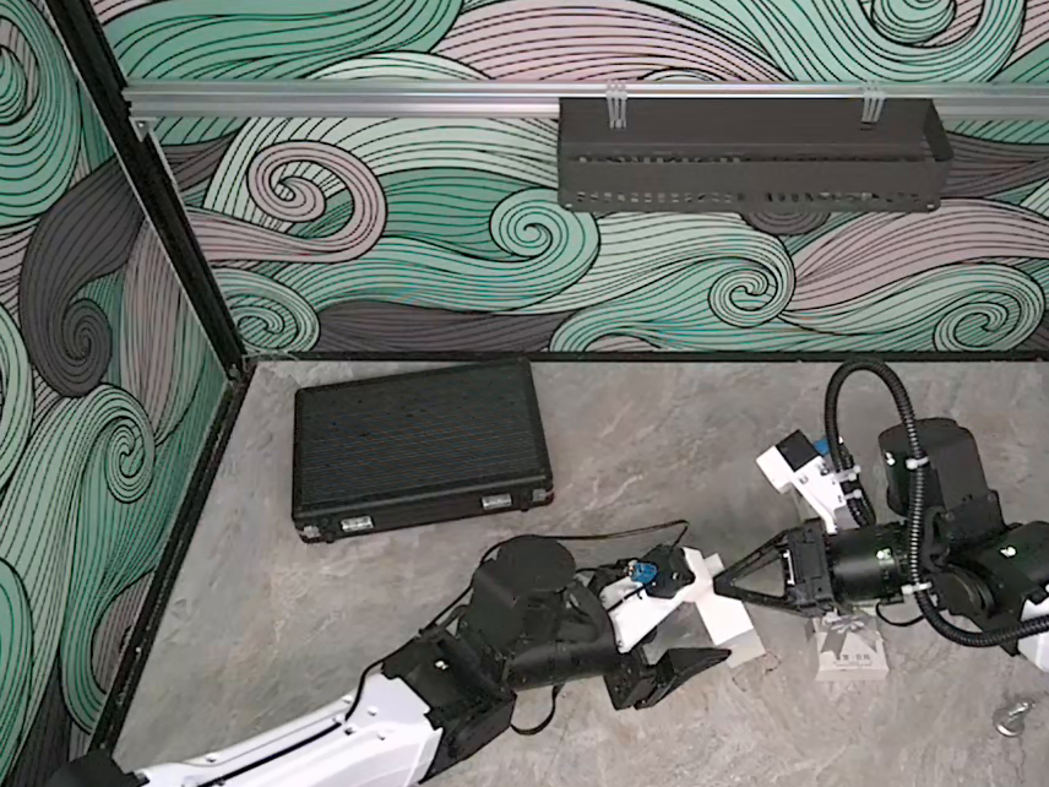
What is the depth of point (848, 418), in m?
1.17
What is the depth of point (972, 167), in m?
1.06
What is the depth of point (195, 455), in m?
1.19
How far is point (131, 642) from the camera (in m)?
1.02
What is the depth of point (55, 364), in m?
0.90
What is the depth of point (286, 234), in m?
1.13
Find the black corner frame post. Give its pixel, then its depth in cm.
(158, 183), 104.3 cm
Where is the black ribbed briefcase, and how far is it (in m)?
(396, 450), 1.048 m
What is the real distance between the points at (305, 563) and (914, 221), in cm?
85.2
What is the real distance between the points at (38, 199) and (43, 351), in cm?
14.8
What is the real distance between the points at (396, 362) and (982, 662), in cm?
82.8
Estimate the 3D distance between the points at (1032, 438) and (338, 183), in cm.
92.9
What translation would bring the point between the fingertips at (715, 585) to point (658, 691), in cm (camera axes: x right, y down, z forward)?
-4.9, 7.6, -4.2
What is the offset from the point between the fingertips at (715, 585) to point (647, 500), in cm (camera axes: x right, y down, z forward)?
-4.3, -4.3, 34.9
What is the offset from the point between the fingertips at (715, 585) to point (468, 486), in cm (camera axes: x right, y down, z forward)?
-25.1, -6.5, 28.3
